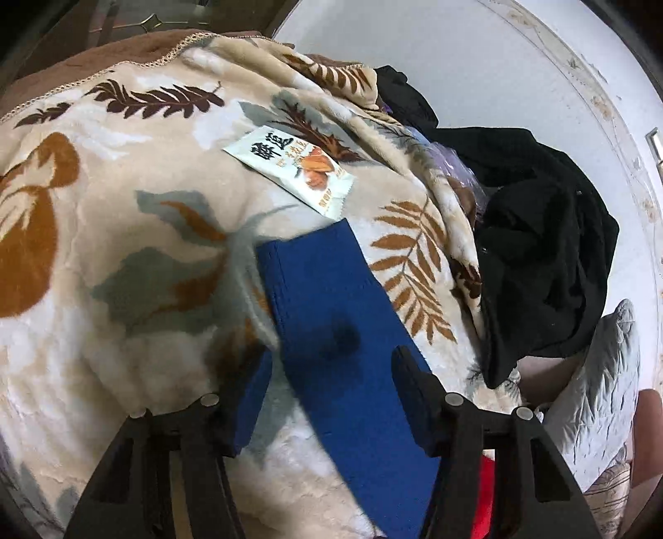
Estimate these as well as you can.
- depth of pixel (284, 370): 122 mm
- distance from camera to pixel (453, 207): 261 mm
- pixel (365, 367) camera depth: 141 mm
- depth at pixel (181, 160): 136 mm
